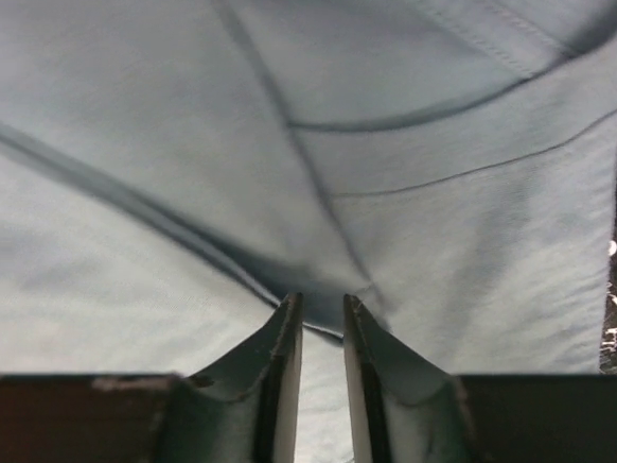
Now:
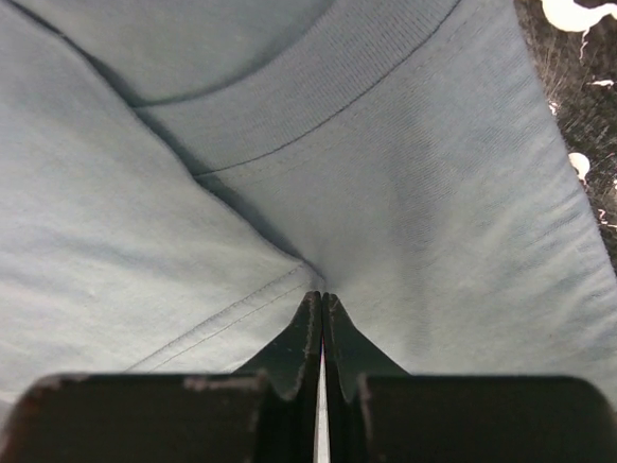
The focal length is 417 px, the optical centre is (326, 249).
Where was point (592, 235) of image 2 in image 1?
[601, 301]
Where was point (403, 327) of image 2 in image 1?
[427, 349]
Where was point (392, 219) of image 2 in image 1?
[461, 263]
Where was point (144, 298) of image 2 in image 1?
[197, 293]
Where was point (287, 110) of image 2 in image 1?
[421, 163]
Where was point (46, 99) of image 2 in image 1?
[196, 96]
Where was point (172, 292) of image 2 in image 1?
[230, 291]
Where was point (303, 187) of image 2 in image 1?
[403, 225]
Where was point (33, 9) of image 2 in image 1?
[231, 19]
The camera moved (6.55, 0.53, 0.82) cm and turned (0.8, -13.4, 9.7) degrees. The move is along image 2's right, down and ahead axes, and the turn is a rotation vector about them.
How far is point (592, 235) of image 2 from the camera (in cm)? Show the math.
In image 1: (601, 301)
Lens distortion: small
With the camera's turn undone = (601, 301) rotated by (-0.8, 13.4, -9.7) degrees = (777, 252)
Disparity in x = 777 - 592 = 185 px
Pixels from centre = 777 - 326 = 451 px
Depth = (focal length * move right - pixels from centre * move ahead) / disparity = (417 * 6.55 - 451 * 0.82) / 185 = (2731.35 - 369.82) / 185 = 2361.53 / 185 = 12.8 cm
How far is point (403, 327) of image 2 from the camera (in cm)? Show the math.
In image 1: (427, 349)
Lens distortion: small
With the camera's turn undone = (427, 349) rotated by (-0.8, 13.4, -9.7) degrees = (557, 336)
Disparity in x = 557 - 403 = 154 px
Pixels from centre = 557 - 326 = 231 px
Depth = (focal length * move right - pixels from centre * move ahead) / disparity = (417 * 6.55 - 231 * 0.82) / 154 = (2731.35 - 189.42) / 154 = 2541.93 / 154 = 16.5 cm
